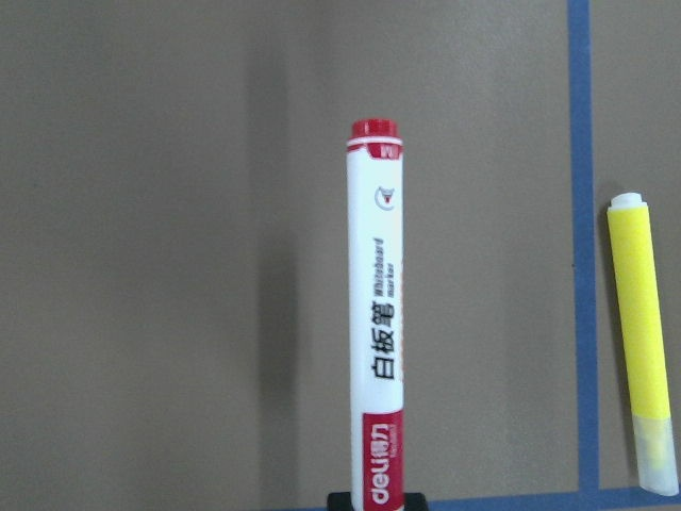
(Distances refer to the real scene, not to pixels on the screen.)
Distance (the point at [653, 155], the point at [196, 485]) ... 23.3 cm
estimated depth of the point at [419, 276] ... 20.4 cm
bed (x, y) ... Bed not visible
